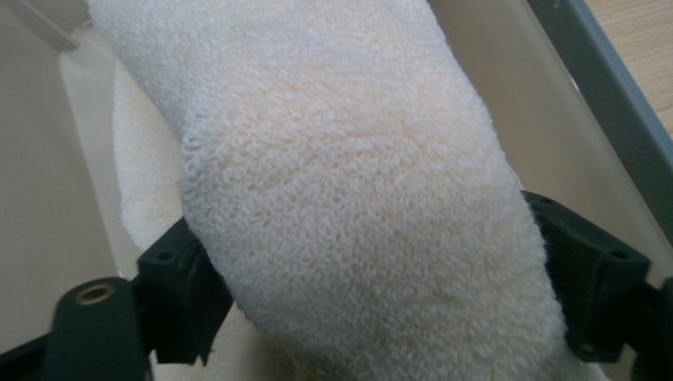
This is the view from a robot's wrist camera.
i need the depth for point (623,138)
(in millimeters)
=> Roughly 96 millimeters
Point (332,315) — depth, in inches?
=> Roughly 2.6 inches
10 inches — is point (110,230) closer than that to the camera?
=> Yes
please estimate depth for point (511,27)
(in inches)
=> Roughly 4.5 inches
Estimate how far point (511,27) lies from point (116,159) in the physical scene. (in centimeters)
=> Roughly 15.2 centimeters
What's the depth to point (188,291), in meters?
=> Roughly 0.067 meters
